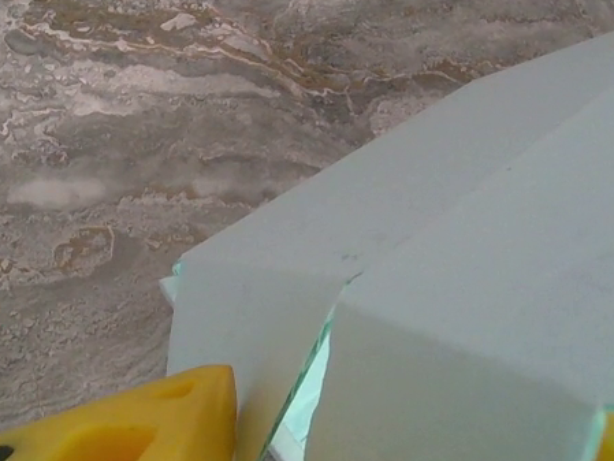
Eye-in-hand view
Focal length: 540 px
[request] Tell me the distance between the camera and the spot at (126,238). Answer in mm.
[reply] 206
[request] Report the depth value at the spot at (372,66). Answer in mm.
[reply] 263
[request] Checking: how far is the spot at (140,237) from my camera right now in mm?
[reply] 207
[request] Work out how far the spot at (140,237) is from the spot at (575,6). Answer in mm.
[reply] 291
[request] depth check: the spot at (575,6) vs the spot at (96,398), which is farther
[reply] spot at (575,6)
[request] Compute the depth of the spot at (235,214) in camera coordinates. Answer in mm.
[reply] 219
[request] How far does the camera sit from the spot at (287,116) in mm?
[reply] 241
